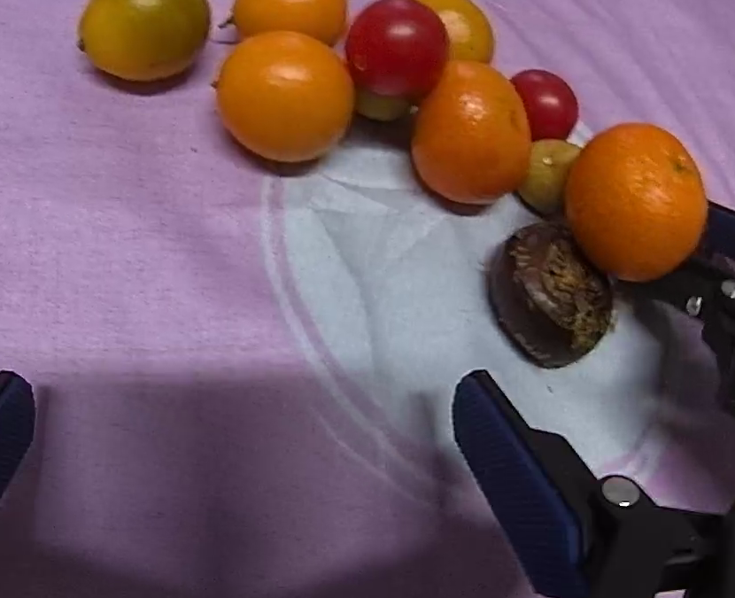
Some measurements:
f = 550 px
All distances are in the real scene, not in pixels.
Q: need distance point 379,144 to point 687,286
A: They're about 111 millimeters apart.
Q: distance from camera to point 92,449?
A: Its depth is about 110 millimeters.
Q: Would you say point 647,448 is behind point 234,411, depth-wise, from the camera's view?
A: yes
Q: From where the camera stands, is point 104,527 or point 687,286 closer?
A: Looks like point 104,527.
Q: Quick one: depth of point 499,293?
A: I'd say 151 millimeters.
Q: Checking: how far is point 379,144 from my camera right now?
A: It's about 170 millimeters away.
Q: Checking: how far is point 234,411 from point 92,449?
A: Close to 35 millimeters.
